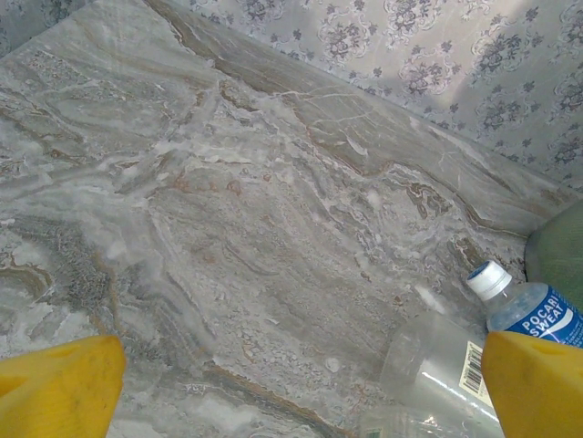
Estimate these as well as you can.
Horizontally, the green bottle @ (553, 255) is offset from the gripper to the right.
Along the camera's viewing axis, the blue-labelled bottle @ (531, 309) is 27.3 centimeters out.
To line the gripper up with the blue-labelled bottle @ (531, 309), it needs to move 17.9 centimeters right.
